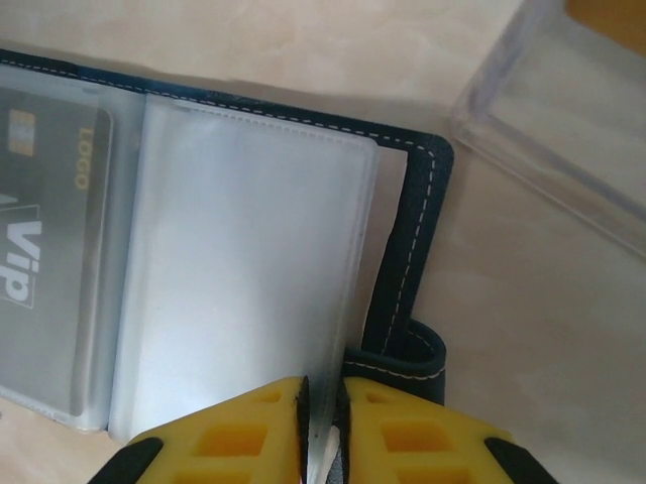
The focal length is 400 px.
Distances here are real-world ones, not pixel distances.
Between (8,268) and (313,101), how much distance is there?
97 millimetres

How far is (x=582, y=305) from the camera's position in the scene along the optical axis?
0.083 metres

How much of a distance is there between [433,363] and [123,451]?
0.195 ft

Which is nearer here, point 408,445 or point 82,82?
point 408,445

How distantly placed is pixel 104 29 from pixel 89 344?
8.5 centimetres

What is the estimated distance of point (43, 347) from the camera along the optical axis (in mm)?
111

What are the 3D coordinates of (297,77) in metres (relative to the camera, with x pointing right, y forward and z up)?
(-0.006, 0.093, 0.040)

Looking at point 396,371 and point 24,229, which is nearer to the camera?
point 396,371

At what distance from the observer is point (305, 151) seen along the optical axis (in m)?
0.083

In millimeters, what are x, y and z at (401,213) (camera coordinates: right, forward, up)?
(17, 88, 7)

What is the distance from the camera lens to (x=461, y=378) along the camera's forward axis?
0.092 meters

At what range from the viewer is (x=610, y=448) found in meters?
0.085

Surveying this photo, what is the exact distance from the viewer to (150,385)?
0.105 m

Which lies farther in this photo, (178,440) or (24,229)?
(24,229)

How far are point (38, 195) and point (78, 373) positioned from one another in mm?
50

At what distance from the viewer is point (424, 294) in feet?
0.301

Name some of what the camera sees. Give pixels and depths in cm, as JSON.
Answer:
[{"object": "navy folding card holder", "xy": [412, 252], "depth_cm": 8.8}]

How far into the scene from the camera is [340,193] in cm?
8.2
